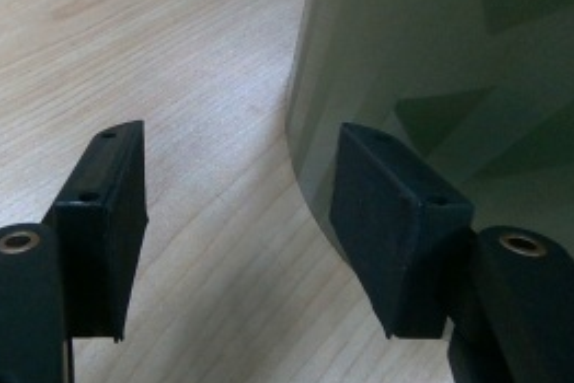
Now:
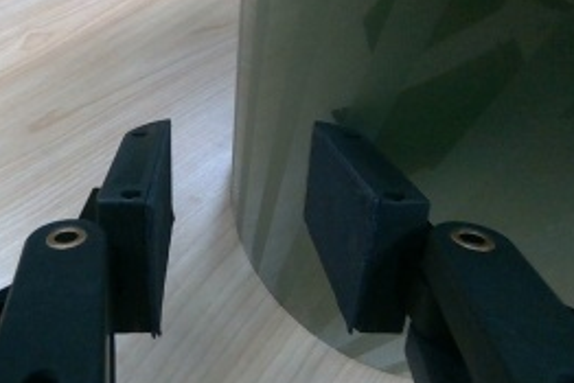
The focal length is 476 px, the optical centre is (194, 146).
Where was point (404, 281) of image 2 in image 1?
on the gripper
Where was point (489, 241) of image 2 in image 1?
on the gripper
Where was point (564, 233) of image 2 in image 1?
out of view
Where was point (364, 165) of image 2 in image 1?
on the gripper
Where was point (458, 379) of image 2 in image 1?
on the gripper
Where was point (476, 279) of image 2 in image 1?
on the gripper
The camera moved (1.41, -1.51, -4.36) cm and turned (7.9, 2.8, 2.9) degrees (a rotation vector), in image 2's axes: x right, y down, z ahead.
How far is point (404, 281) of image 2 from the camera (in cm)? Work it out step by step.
In image 1: it moves with the camera, so can't triangulate
Estimated depth ≈ 7.9 cm
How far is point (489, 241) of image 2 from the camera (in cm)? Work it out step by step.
In image 1: it moves with the camera, so can't triangulate
Estimated depth ≈ 7.0 cm
